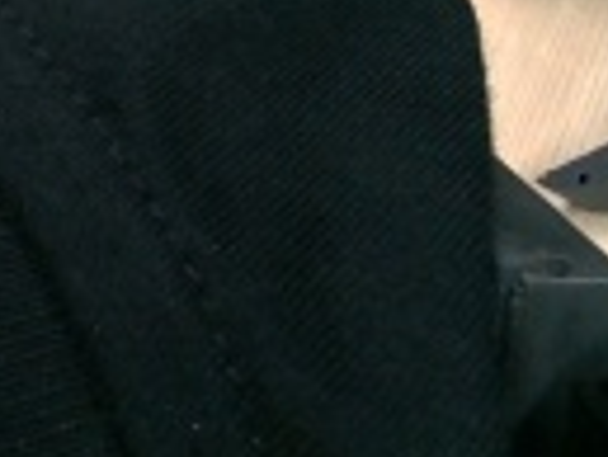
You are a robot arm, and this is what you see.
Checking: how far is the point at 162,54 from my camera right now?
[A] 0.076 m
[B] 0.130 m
[A]
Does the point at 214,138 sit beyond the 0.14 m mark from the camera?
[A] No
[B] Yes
[A]
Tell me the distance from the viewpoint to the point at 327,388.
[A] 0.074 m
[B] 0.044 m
[A]
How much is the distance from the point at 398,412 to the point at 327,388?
0.005 m.
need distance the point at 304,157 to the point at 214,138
0.007 m.
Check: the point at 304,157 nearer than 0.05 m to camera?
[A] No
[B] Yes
[A]
